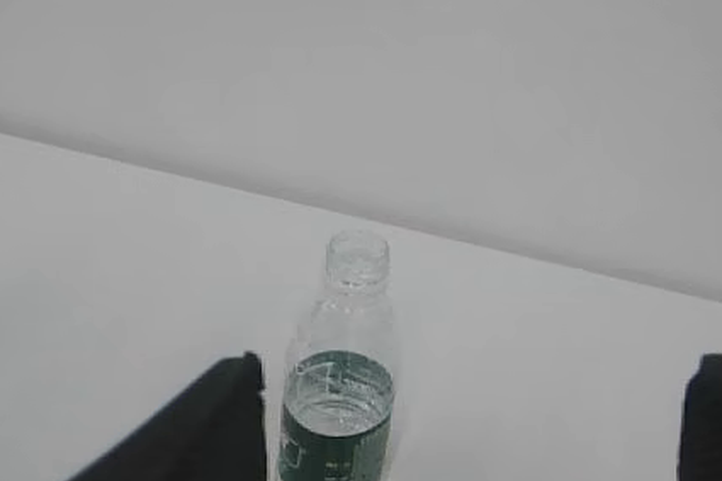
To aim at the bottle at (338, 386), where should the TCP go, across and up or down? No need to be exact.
Left 60 millimeters and down 174 millimeters.
